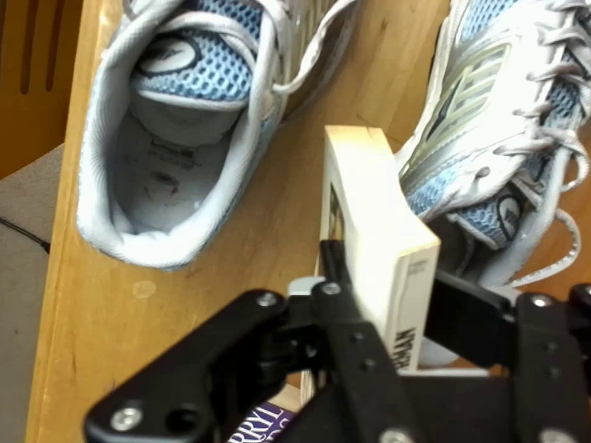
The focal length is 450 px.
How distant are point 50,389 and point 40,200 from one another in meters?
0.854

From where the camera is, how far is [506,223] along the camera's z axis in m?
0.200

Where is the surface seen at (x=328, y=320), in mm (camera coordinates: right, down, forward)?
(8, 24, 108)

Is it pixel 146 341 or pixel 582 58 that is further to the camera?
pixel 146 341

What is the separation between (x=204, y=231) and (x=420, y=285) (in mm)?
108

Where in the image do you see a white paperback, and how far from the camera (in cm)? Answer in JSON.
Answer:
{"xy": [370, 210], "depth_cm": 13.3}

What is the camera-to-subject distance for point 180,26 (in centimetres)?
16.2

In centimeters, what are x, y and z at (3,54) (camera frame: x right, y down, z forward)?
(-26.7, -15.3, 40.5)

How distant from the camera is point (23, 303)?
3.825 ft

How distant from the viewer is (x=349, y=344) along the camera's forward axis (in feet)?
0.316

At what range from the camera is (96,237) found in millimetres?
188

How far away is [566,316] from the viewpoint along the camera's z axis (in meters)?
0.117

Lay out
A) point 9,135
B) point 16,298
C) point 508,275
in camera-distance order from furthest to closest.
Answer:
point 16,298, point 9,135, point 508,275

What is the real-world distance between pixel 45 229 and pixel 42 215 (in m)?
0.037

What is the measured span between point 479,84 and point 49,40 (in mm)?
435

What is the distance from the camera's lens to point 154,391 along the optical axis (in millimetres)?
87

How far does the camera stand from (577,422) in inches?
2.92

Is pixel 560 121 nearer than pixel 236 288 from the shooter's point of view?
Yes
